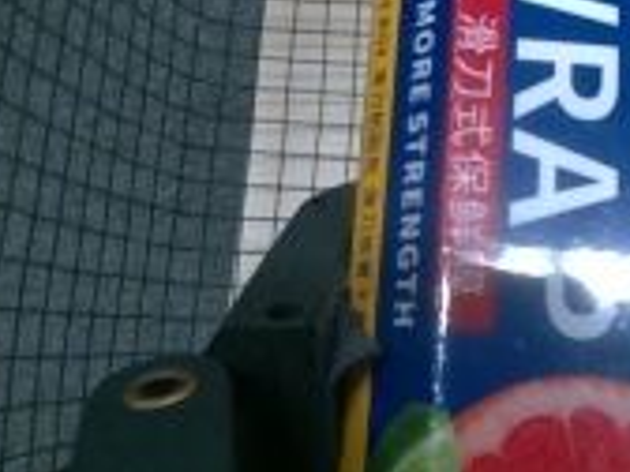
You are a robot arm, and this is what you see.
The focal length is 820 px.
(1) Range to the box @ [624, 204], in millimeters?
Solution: Depth: 75 mm.
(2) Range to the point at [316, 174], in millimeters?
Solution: Depth: 358 mm.
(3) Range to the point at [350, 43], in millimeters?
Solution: Depth: 362 mm.
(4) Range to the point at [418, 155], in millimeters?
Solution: Depth: 80 mm.
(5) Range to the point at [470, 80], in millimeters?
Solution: Depth: 80 mm.
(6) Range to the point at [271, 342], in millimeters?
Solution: Depth: 74 mm.
